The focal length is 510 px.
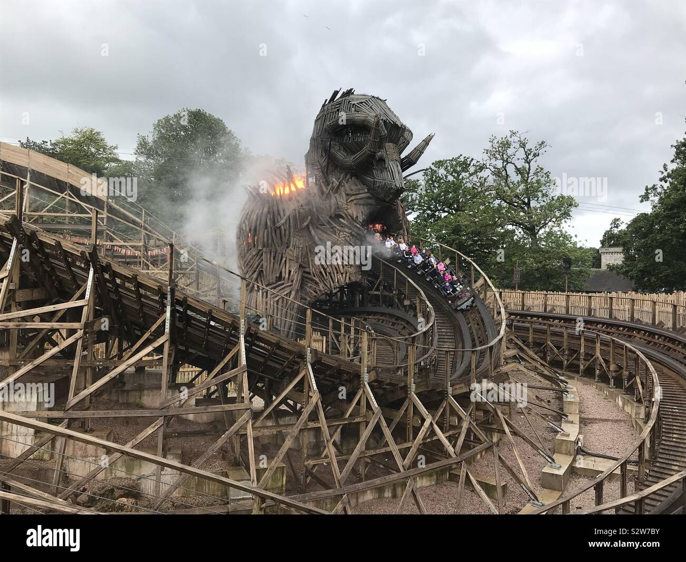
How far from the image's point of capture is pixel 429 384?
12703mm

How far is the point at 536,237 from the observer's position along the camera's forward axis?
1410 inches

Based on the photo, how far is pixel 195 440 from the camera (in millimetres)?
11969

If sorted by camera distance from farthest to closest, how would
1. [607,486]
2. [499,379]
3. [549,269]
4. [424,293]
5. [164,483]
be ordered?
1. [549,269]
2. [424,293]
3. [499,379]
4. [607,486]
5. [164,483]

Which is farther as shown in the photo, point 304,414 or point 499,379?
point 499,379

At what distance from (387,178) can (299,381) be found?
9.18 metres

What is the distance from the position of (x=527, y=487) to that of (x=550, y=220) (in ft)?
91.2

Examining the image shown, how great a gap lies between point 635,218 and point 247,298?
26.8 m

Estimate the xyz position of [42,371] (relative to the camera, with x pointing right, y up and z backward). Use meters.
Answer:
(-7.14, -2.16, -12.17)

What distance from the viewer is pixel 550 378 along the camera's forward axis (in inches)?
708

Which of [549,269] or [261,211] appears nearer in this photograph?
[261,211]

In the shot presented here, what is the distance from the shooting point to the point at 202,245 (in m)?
28.2

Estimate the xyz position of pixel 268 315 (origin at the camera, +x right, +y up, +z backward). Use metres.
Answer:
(-1.59, -0.74, -11.00)

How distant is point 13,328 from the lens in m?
8.75

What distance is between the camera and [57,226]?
16453 millimetres

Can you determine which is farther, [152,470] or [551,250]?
[551,250]

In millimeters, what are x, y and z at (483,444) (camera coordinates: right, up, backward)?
(3399, -3941, -12391)

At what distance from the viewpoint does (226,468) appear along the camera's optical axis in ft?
34.8

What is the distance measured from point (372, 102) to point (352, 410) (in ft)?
37.9

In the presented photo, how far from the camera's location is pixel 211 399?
1278 centimetres

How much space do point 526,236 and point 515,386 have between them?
2233 centimetres

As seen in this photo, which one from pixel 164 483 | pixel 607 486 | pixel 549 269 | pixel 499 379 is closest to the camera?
pixel 164 483

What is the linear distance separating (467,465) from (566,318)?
15778 millimetres
